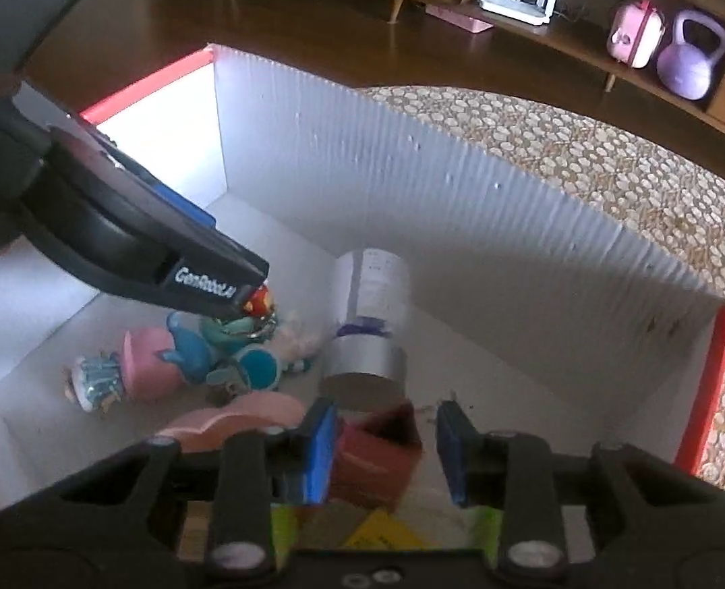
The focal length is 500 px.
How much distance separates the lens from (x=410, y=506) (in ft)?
0.66

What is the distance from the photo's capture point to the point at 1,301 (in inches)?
8.06

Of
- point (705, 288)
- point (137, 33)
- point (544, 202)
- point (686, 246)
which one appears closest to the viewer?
point (705, 288)

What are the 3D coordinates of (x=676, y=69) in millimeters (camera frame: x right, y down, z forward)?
(886, -648, 1124)

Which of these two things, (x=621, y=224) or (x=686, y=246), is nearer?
(x=621, y=224)

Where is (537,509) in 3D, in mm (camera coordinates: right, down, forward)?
(26, 32, 67)

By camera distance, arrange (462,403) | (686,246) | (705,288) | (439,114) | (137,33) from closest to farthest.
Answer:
(705,288)
(462,403)
(686,246)
(439,114)
(137,33)

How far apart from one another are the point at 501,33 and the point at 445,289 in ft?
5.79

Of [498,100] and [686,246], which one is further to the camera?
[498,100]

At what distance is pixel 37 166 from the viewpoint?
84 mm

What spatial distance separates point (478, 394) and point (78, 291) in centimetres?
22.1

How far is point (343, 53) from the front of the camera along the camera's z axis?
1477mm

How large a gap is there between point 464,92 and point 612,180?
154mm

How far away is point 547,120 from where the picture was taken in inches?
15.96

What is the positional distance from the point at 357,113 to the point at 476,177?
0.06 meters

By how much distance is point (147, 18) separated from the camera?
1691 millimetres

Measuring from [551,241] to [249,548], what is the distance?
16.8 centimetres

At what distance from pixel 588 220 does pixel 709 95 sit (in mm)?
1443

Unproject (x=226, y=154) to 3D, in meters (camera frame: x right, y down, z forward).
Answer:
(-0.084, -0.086, 0.292)

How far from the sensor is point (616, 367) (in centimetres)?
20.1

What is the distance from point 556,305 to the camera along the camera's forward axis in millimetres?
204

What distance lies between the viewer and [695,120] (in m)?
1.38
